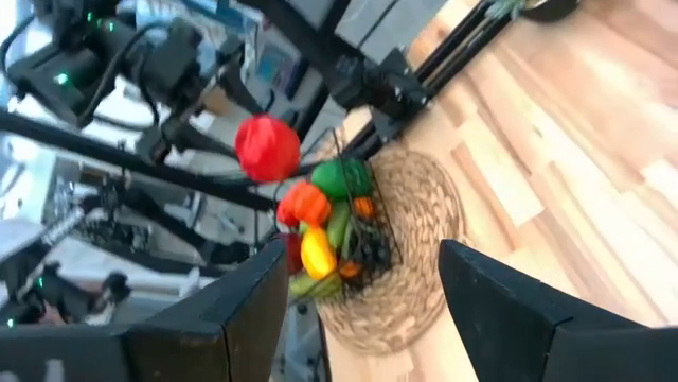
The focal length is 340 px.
**Give the depth of pixel [586, 296] relative to the camera. [m]**
Approximately 0.369m.

**Along the viewing direction, how far away is pixel [375, 84], in m?**
Approximately 0.627m.

**i need the depth for pixel [327, 23]
[m]**
Approximately 0.835m.

**How far is pixel [390, 176] from where the picture was taken, in m?**
Approximately 0.668m.

